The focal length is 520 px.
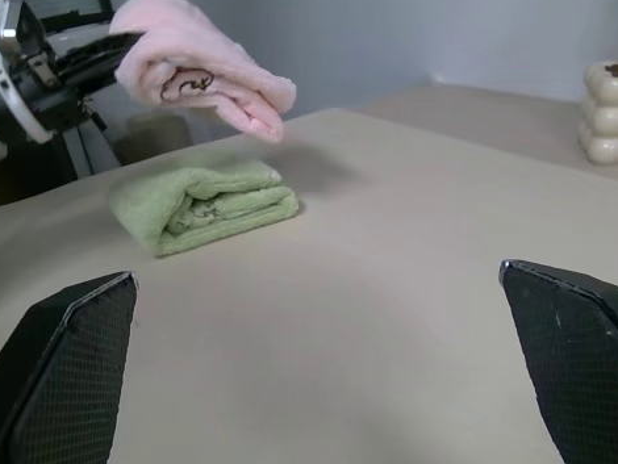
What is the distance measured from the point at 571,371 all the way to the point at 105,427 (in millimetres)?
72

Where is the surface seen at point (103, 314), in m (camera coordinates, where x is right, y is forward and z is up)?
(-0.032, 0.079, -0.013)

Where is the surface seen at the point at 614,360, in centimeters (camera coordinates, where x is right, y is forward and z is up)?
(4.0, 7.0, -1.7)

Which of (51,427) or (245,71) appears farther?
(245,71)

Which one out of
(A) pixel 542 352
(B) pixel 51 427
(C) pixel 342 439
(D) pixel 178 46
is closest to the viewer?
(B) pixel 51 427

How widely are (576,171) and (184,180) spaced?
0.360m

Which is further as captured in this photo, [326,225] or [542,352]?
[326,225]

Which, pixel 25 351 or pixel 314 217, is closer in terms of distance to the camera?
pixel 25 351

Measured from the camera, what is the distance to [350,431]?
242 mm

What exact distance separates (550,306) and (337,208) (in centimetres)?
39.9

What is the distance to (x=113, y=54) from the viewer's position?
0.400m

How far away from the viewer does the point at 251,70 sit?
420mm

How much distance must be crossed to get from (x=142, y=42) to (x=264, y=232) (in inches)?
7.15

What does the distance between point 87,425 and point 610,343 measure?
73 mm

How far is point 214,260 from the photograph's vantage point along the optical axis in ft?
1.386

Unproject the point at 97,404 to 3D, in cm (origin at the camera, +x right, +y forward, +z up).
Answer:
(-3.2, 7.6, -2.6)

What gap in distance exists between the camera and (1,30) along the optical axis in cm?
35.5

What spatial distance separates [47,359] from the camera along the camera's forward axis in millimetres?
63

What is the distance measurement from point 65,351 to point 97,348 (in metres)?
0.011

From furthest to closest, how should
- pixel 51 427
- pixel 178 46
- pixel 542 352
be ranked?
1. pixel 178 46
2. pixel 542 352
3. pixel 51 427

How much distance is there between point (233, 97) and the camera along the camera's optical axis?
0.430m

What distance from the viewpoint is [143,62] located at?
15.28 inches

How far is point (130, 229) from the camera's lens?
1.454 ft
